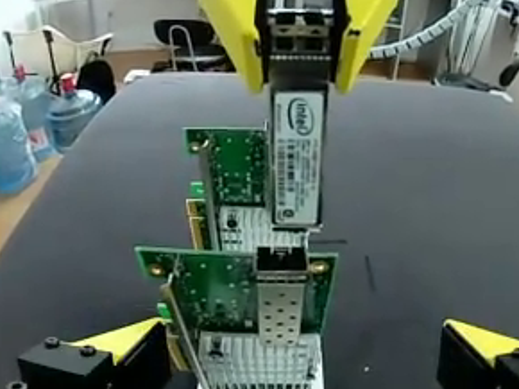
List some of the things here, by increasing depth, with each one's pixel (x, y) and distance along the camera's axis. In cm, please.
blue water bottle: [70, 113], 130.8 cm
blue water bottle: [31, 94], 145.1 cm
black office chair: [192, 43], 162.3 cm

